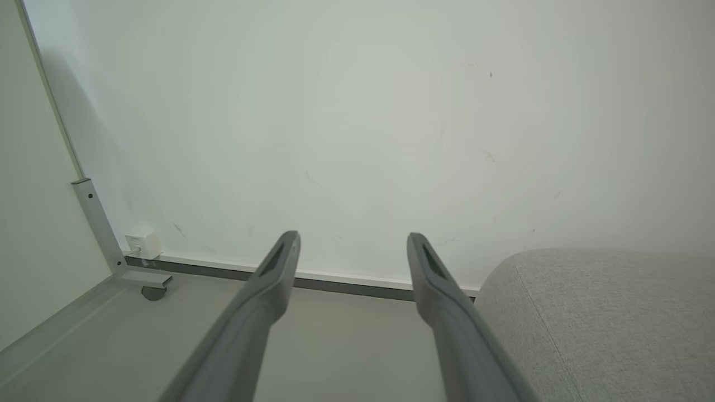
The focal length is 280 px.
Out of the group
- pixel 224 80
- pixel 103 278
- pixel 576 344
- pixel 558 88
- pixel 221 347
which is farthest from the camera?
pixel 103 278

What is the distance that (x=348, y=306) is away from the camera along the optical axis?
800mm

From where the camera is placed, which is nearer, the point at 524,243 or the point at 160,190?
the point at 524,243

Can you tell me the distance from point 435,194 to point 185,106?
0.665m

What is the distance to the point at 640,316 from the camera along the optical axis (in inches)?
10.68

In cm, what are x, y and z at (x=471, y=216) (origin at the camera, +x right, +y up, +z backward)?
(27.6, 1.6, -65.5)

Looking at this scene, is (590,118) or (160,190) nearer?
(590,118)

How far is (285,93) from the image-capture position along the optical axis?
2.032 ft

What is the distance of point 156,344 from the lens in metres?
0.685

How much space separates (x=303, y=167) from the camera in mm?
688

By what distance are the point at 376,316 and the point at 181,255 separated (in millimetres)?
688

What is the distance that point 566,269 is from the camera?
36.3 cm

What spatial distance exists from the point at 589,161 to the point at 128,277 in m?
1.241

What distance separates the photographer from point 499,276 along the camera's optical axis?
43.6cm

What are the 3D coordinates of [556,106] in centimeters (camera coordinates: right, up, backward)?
(38.9, 22.8, -51.9)

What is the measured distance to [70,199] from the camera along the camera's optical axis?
0.680 metres

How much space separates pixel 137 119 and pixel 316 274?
2.162 ft

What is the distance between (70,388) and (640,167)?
1.322 metres

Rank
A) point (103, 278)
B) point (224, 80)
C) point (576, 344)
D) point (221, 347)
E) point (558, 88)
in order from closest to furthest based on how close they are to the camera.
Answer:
point (221, 347) < point (576, 344) < point (558, 88) < point (224, 80) < point (103, 278)

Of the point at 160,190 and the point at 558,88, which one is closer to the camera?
the point at 558,88

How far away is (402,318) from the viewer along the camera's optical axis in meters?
0.751

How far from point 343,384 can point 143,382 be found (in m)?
0.451

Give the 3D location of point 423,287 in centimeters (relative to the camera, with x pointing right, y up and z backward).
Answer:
(2.1, -2.0, -8.6)
